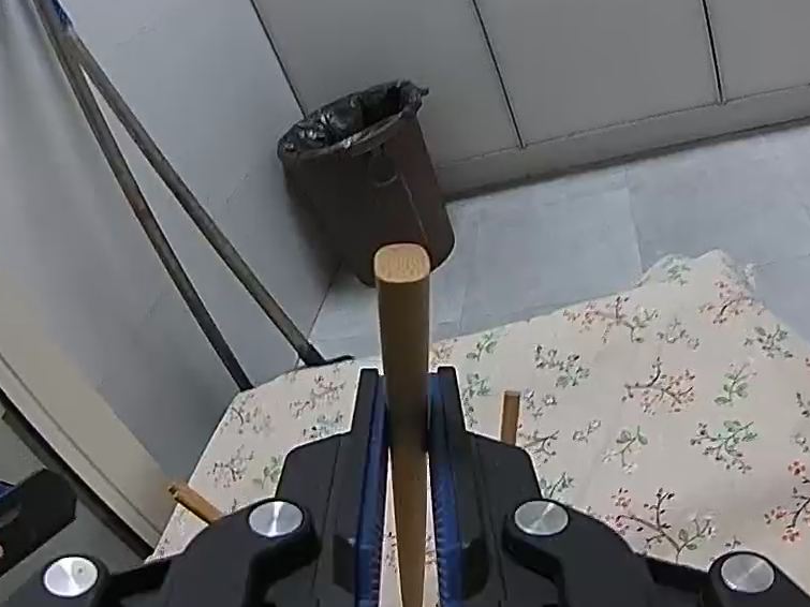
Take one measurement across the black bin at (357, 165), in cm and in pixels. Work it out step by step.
True size ≈ 23.8 cm
Edges: (303, 204), (435, 169)
Size in the image = sqrt((435 - 303)^2 + (204 - 169)^2) = 137 px
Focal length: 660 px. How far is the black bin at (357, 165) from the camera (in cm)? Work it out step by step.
Depth = focal length * true size / size in the image = 660 * 23.8 / 137 = 114.7 cm
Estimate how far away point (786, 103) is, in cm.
111.8
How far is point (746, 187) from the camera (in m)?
1.07
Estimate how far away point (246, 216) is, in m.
1.06
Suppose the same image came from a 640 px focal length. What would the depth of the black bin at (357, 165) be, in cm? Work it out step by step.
Depth = focal length * true size / size in the image = 640 * 23.8 / 137 = 111.2 cm
